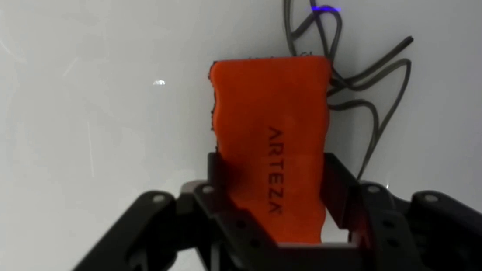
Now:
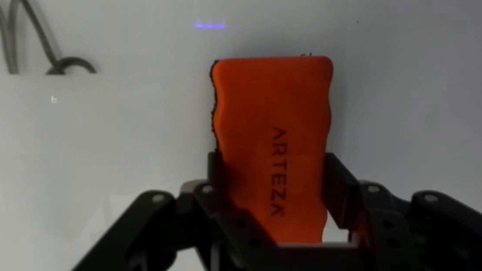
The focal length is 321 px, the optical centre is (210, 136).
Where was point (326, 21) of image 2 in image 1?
out of view
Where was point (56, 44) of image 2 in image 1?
out of view
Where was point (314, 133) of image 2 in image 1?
moved
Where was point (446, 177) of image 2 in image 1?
out of view
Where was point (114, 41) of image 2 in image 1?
out of view
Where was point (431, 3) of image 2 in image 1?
out of view
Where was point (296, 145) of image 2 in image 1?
moved
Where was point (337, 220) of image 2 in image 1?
on the gripper
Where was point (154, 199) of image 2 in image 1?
on the gripper
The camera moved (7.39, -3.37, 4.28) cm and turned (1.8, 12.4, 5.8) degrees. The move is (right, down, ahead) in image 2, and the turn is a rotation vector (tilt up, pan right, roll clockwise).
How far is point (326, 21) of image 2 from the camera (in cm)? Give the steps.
Same point in image 1: out of view, so can't triangulate
Estimated depth ≈ 18.0 cm
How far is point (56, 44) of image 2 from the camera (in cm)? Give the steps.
Same point in image 1: out of view, so can't triangulate
Estimated depth ≈ 13.2 cm
